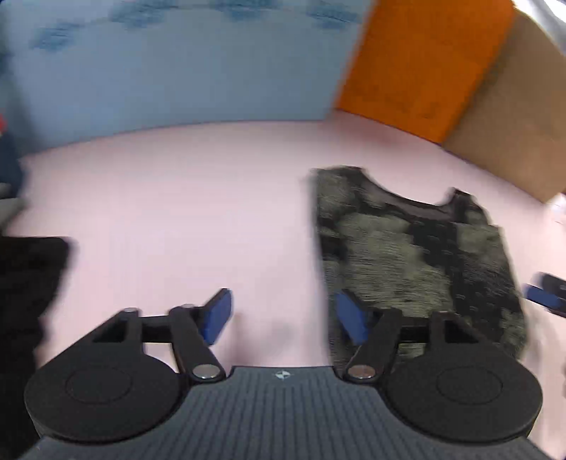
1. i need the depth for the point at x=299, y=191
About 10.0 inches
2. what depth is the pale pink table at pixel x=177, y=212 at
About 8.5 inches
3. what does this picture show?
a black gripper reaches over a pale pinkish surface with a dark patterned piece of fabric lying on it, and blue and orange things along the far edge.
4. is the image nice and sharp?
no, it's rather blurry
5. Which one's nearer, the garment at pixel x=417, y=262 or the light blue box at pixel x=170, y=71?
The light blue box
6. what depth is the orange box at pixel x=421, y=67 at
About 9.8 inches
